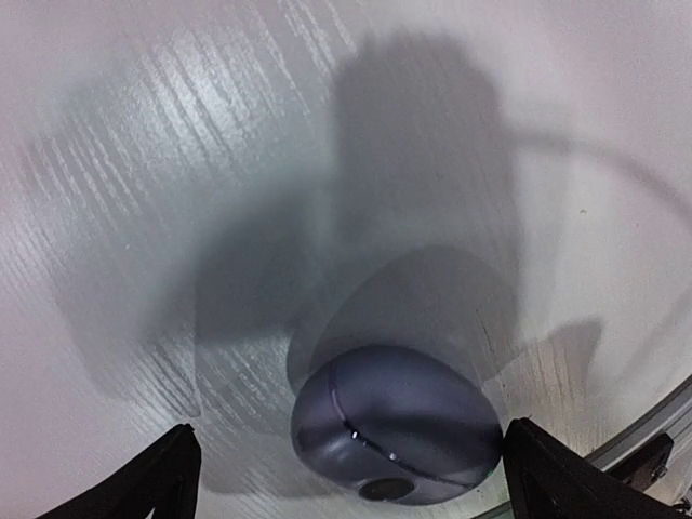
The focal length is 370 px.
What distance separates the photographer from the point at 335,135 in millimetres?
81

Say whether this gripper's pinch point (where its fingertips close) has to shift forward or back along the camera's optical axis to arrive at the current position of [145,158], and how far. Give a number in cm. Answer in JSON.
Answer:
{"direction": "back", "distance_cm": 1.7}

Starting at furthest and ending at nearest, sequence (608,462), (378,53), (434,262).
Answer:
(608,462) → (434,262) → (378,53)

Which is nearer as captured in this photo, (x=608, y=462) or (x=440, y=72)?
(x=440, y=72)

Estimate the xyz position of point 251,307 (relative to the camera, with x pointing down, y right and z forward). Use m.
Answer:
(0.013, -0.025, 0.094)

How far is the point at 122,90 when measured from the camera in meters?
0.07

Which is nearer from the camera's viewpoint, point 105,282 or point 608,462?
point 105,282

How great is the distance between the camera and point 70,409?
0.327 ft

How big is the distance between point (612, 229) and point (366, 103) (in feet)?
0.30

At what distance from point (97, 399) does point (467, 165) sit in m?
0.14

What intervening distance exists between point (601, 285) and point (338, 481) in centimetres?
10.6

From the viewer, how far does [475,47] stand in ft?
0.25

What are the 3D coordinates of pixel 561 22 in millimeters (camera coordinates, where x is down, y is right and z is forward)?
(-65, 59, 75)

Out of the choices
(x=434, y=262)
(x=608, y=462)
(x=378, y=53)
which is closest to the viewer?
(x=378, y=53)

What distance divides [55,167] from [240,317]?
0.07 metres

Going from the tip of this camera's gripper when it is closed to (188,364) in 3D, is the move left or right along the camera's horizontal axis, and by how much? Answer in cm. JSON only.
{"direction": "left", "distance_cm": 4.8}

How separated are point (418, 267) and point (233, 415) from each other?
2.91 inches

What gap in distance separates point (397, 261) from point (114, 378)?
9.5 cm

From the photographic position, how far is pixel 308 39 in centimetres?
7.2

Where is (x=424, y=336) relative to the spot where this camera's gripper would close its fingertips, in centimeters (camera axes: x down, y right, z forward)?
(-3.0, 2.1, 1.1)

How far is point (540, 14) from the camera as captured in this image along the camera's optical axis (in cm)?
7.4

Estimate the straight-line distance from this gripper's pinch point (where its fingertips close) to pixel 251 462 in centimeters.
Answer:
4.7

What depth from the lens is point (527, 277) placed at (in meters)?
0.10

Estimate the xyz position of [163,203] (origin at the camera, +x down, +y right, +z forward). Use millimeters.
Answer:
(-13, -44, 81)

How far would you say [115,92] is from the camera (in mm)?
69

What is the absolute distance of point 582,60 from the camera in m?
0.08
